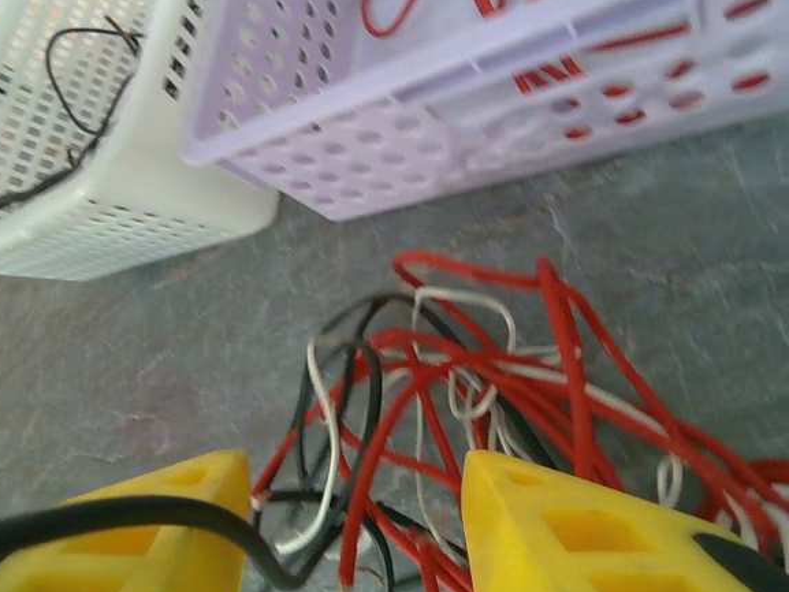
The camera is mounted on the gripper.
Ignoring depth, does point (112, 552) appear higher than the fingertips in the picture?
No.
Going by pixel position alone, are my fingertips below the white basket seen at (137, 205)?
Yes.
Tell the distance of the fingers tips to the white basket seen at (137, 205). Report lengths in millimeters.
Roughly 167 mm.
